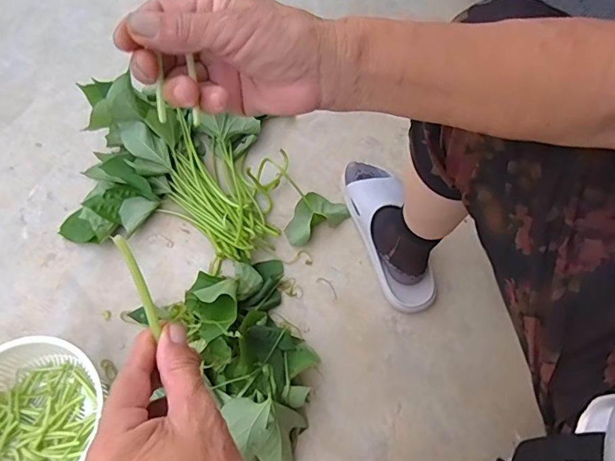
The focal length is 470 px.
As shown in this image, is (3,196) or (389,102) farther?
(3,196)

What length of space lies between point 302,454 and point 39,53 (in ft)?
3.065

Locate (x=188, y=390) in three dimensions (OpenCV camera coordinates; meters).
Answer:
(-0.065, 0.088, 0.257)

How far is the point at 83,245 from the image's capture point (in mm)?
796

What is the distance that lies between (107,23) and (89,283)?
1.909 ft

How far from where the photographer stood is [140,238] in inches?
31.26

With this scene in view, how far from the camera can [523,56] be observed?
0.300 m

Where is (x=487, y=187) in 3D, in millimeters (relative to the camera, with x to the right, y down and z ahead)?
(159, -38, 415)

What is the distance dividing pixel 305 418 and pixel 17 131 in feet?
2.496

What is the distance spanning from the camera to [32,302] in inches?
29.99

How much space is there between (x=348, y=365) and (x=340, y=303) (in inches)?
3.79

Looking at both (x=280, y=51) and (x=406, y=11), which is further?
(x=406, y=11)

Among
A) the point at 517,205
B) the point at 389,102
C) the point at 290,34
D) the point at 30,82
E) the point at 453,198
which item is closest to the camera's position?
the point at 290,34

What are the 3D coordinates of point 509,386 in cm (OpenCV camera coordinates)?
(31.4, 24.3, 73.2)

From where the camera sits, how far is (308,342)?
28.90 inches

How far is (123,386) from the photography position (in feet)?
0.821

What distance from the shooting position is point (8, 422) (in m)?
0.671

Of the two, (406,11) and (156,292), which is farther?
(406,11)

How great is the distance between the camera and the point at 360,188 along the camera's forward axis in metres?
0.797

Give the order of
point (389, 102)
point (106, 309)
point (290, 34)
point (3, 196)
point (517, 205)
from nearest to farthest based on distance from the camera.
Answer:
point (290, 34)
point (389, 102)
point (517, 205)
point (106, 309)
point (3, 196)

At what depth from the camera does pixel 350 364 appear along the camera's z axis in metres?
0.729

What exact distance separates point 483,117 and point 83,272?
0.694m

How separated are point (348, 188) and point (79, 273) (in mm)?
479
